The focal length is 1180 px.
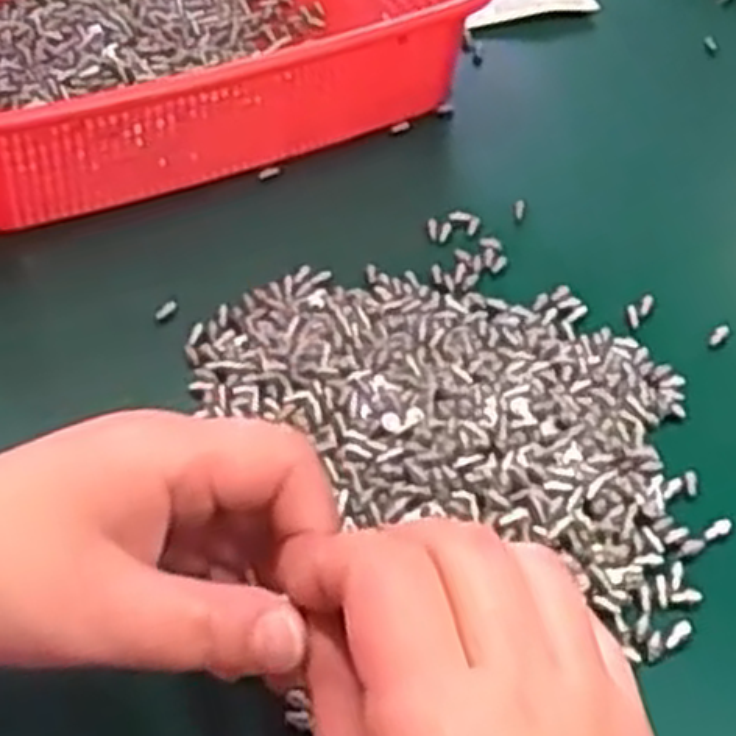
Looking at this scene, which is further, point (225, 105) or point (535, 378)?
point (225, 105)

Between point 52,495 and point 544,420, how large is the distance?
0.192 m

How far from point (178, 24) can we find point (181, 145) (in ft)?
0.413

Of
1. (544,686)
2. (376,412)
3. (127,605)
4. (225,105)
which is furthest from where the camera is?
(225,105)

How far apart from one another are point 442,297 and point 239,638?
220mm

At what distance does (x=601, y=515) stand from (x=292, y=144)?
0.235 meters

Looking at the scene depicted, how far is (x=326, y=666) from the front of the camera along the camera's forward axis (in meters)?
0.296

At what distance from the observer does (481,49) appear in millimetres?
631

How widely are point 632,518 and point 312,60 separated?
23.2 cm

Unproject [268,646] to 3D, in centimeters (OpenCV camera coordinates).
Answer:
(-2.4, 6.6, 29.3)

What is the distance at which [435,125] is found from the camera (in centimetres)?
59.0

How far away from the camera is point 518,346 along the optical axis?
465mm

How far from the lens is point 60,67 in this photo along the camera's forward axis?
584 millimetres

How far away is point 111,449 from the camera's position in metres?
0.311

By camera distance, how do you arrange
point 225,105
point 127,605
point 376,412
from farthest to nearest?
1. point 225,105
2. point 376,412
3. point 127,605

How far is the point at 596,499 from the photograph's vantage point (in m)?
0.407

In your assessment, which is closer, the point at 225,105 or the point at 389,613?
the point at 389,613

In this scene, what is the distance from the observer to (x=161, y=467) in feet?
1.000

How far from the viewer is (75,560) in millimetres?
297

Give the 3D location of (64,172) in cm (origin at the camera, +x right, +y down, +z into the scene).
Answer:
(-12.9, -8.3, 49.6)

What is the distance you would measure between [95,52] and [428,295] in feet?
0.758

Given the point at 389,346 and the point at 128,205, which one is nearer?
the point at 389,346

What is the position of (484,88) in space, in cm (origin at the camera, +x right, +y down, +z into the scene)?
(6.2, -14.9, 61.5)
